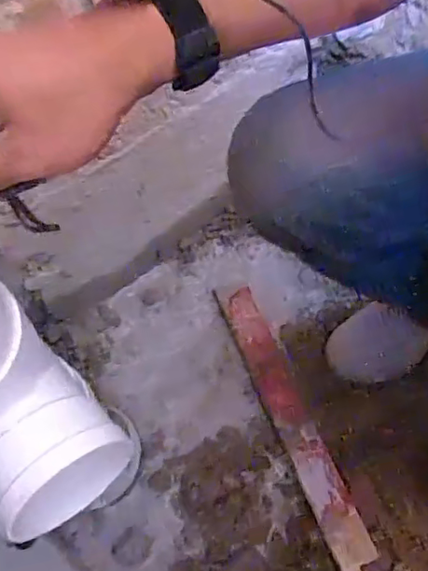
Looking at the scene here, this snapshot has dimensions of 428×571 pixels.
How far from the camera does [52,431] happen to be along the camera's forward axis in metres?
0.439

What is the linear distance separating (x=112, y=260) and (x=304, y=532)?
460 millimetres

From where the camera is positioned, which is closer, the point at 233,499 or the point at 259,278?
the point at 233,499

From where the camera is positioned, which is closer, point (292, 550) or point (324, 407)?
point (292, 550)

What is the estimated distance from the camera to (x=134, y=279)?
2.954ft

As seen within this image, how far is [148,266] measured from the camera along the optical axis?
0.911 m

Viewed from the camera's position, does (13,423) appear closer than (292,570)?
Yes

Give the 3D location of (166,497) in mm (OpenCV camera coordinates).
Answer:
(-64, 287, 759)

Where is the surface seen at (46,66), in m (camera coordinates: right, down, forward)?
(-0.081, -0.104, 0.292)

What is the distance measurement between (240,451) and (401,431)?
22.4cm

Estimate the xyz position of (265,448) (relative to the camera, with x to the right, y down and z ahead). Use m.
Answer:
(0.072, 0.229, 0.790)

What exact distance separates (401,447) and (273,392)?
0.628 feet

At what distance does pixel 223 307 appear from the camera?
895mm

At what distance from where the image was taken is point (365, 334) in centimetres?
84.7

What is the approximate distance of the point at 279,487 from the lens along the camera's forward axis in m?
0.762

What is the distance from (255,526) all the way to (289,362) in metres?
0.238

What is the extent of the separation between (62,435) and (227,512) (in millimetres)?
388

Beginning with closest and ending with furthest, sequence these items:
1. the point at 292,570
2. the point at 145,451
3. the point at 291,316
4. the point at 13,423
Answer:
the point at 13,423 < the point at 292,570 < the point at 145,451 < the point at 291,316

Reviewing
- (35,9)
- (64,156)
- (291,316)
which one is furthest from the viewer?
(291,316)

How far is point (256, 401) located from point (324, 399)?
0.316ft

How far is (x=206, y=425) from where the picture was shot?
80.7 cm

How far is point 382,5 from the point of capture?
14.28 inches

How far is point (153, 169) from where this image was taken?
2.656 feet
